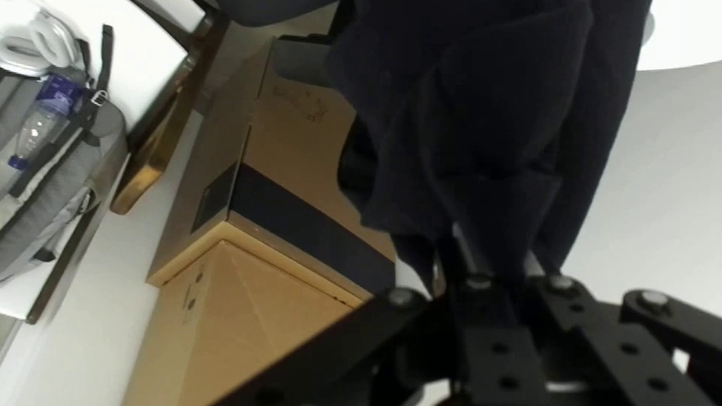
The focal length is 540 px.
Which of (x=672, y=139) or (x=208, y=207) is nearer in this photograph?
(x=672, y=139)

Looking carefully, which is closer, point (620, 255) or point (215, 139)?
point (620, 255)

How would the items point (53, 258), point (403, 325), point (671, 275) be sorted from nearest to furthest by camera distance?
point (403, 325) → point (671, 275) → point (53, 258)

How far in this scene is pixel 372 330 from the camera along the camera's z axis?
0.109 m

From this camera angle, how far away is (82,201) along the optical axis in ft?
4.020

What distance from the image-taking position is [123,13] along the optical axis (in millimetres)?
1047

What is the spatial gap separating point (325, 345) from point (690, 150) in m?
1.226

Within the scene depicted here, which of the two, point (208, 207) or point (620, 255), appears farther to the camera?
point (208, 207)

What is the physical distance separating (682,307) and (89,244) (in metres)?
1.438

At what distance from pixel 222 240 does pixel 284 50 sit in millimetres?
457

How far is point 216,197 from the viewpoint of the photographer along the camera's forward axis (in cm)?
131.1

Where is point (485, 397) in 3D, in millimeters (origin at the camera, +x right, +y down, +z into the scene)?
(20, 31, 85)

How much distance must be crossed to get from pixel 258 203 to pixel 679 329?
1.215 metres

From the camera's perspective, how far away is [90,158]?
3.940 ft

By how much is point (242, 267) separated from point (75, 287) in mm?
404

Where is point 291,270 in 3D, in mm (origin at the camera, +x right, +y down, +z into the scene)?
(-163, 158, 1293)

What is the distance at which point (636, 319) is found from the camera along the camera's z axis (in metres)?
0.116

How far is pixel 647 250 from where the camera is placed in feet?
3.584

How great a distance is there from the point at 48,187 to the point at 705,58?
4.099ft

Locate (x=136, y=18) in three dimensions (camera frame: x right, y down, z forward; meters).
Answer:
(-0.426, -0.352, 1.053)

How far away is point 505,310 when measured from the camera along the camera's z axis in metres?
0.117

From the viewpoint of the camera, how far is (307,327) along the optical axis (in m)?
1.260

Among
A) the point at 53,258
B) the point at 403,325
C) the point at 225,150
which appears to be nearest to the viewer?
the point at 403,325
